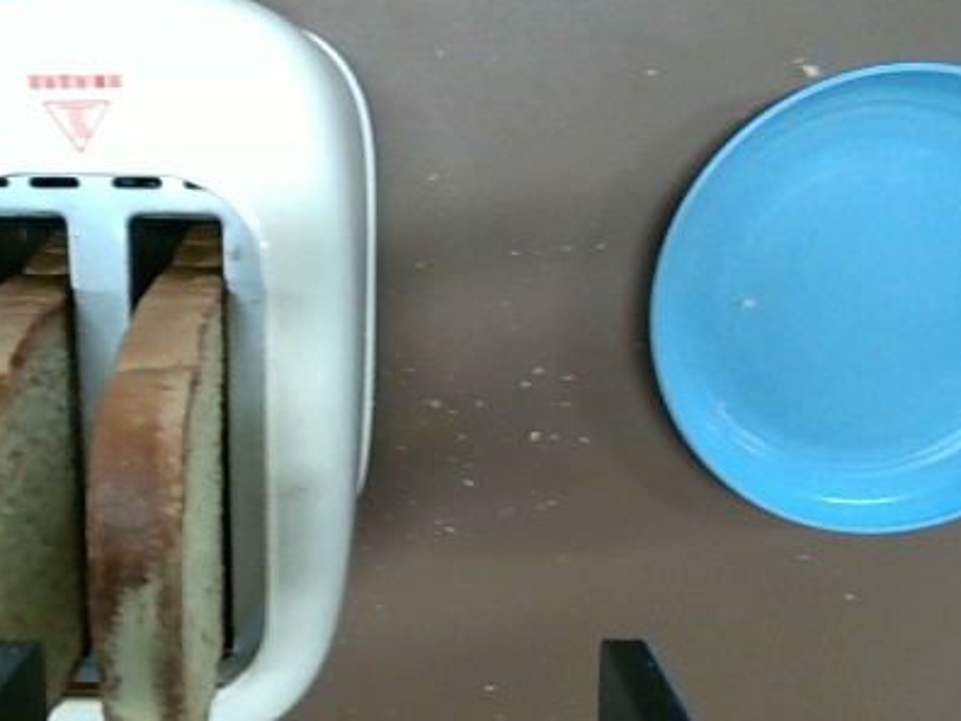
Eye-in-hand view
Approach-axis distance from fingertips to the toaster @ [304, 367], please. No need to be exact.
Answer:
9 centimetres.
to point at the toaster @ [304, 367] how must the gripper move in left right and up down
No need to be exact.
Answer:
1 centimetre to the left and 4 centimetres up.
